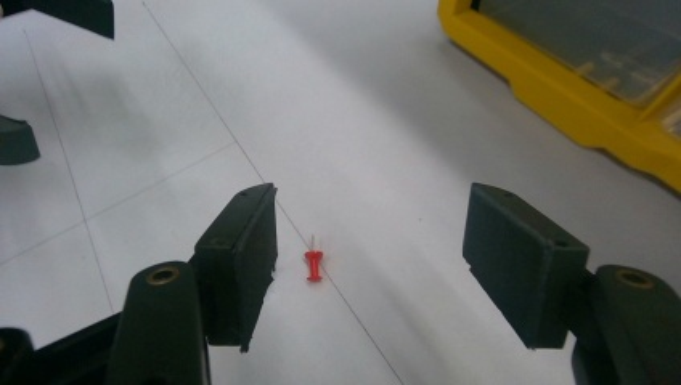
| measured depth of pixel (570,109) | 0.186 metres. |
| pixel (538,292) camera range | 0.073 metres. |
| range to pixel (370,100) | 0.224 metres. |
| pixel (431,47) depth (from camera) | 0.248 metres. |
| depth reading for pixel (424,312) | 0.154 metres. |
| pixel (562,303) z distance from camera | 0.072 metres. |
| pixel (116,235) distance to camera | 0.184 metres. |
